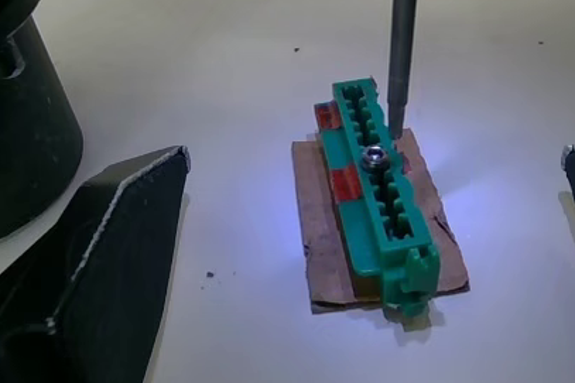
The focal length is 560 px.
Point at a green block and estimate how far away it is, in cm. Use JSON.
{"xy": [389, 243], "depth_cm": 8.6}
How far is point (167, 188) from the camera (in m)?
0.091
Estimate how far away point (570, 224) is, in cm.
10.7
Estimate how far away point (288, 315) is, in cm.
9.4
